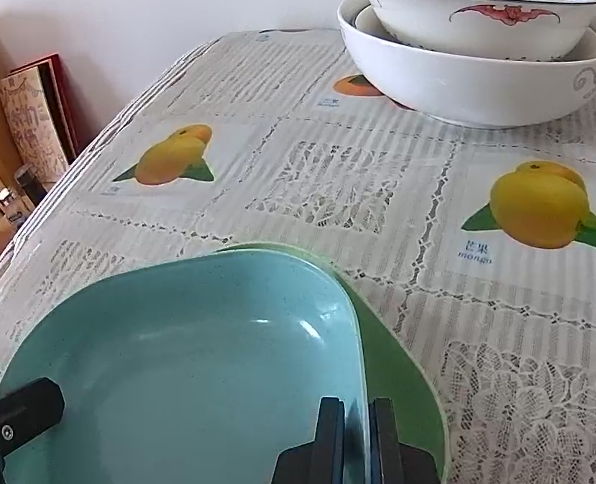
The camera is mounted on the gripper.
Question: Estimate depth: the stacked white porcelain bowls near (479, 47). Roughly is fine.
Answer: It's about 22 centimeters away.

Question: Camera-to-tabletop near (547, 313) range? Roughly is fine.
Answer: About 17 centimeters.

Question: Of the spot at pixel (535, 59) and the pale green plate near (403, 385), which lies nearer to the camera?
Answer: The pale green plate near (403, 385).

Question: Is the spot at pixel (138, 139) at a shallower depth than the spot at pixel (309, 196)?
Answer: no

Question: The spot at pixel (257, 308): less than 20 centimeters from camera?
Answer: yes

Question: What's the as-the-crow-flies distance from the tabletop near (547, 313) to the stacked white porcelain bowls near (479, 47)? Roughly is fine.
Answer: roughly 15 centimeters

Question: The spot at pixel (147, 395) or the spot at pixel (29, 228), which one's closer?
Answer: That would be the spot at pixel (147, 395).

